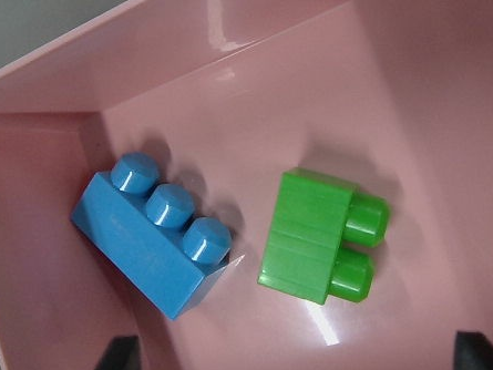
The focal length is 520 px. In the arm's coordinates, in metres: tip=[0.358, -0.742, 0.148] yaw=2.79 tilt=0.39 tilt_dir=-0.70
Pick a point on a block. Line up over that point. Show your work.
Block: at (139, 223)
Where the gripper would land: (358, 273)
Offset right in the image ≈ -0.129 m
Offset up in the image ≈ 0.024 m
Image right, in the arm's axes = (cos(yaw), sin(yaw)) = (cos(2.79), sin(2.79)) = (-0.939, 0.344)
Image up, in the arm's axes = (-sin(yaw), cos(yaw)) = (-0.344, -0.939)
Move = offset right · image right + offset up · image up = -0.129 · (-0.939, 0.344) + 0.024 · (-0.344, -0.939) = (0.113, -0.067) m
Target = tip + move = (0.358, -0.742) + (0.113, -0.067) = (0.471, -0.809) m
Distance to move = √(0.113² + (-0.067)²) = 0.131 m
Already lined up (within 0.02 m)? 0.131 ≥ 0.02, so no
